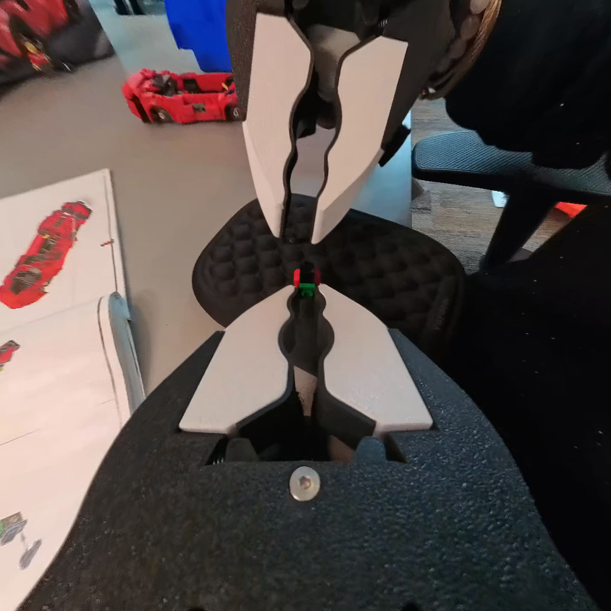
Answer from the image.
**Which is the more faraway one, the tiny sub-assembly at pixel (306, 281) or the blue bin at pixel (198, 33)?**
Looks like the blue bin.

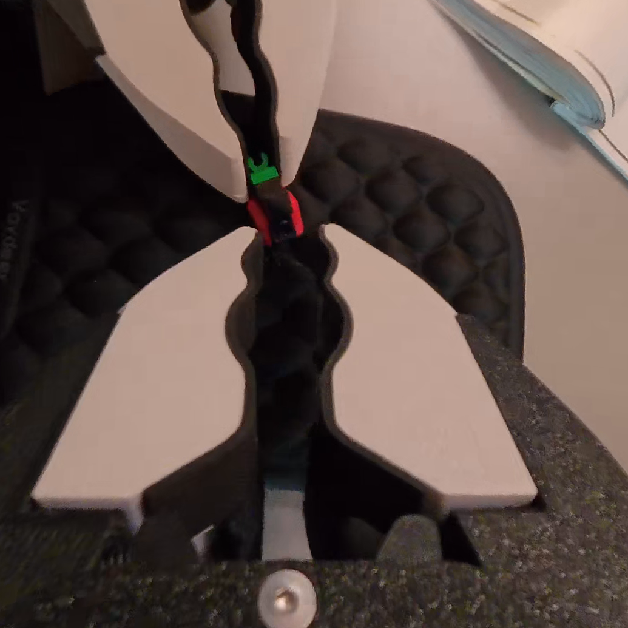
**Which is the more faraway one, the green clip at pixel (258, 171) or the spot at pixel (550, 158)?**
Looks like the spot at pixel (550, 158).

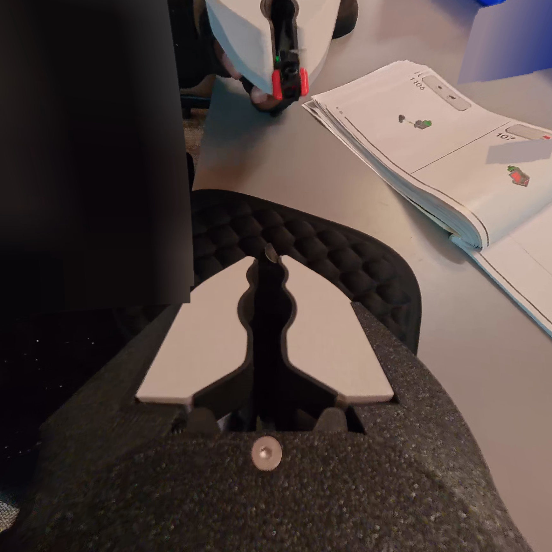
**Which is the more faraway one, the open instruction booklet at pixel (445, 156) or the sub-assembly at pixel (289, 82)?**
Looks like the open instruction booklet.

